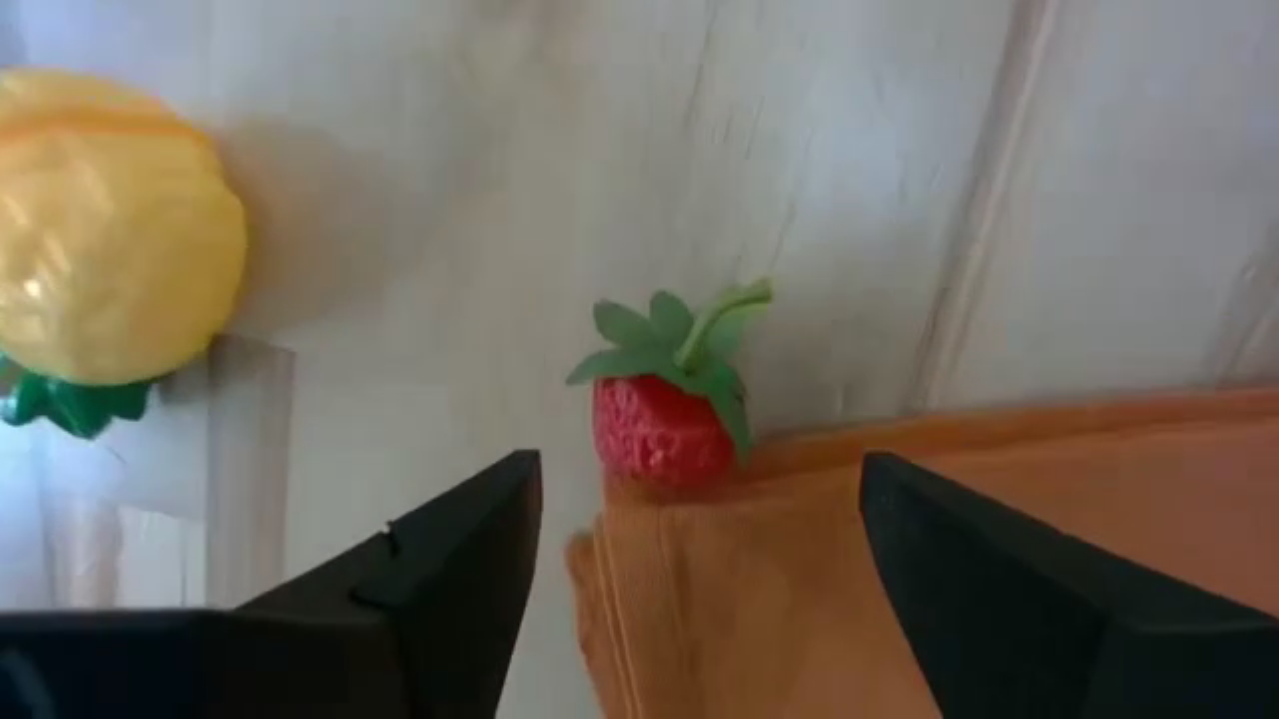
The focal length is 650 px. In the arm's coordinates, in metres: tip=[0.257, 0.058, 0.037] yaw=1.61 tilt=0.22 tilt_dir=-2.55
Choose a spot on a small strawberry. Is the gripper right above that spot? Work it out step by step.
Small strawberry: pixel (664, 396)
Where the gripper would land: (706, 457)
Error right in the image: about -0.008 m
Error up in the image: about 0.011 m
Image right, in the arm's axes = (cos(yaw), sin(yaw)) = (cos(1.61), sin(1.61)) = (-0.039, 0.999)
Image up, in the arm's axes = (-sin(yaw), cos(yaw)) = (-0.999, -0.039)
Move = error right * image right + error up * image up = -0.008 * (-0.039, 0.999) + 0.011 * (-0.999, -0.039) = (-0.011, -0.008) m
Goal = tip + move = (0.257, 0.058) + (-0.011, -0.008) = (0.246, 0.050) m
Length of the move = sqrt((-0.011)^2 + (-0.008)^2) = 0.014 m
Lined up (within 0.02 m)? 0.014 < 0.02, so yes
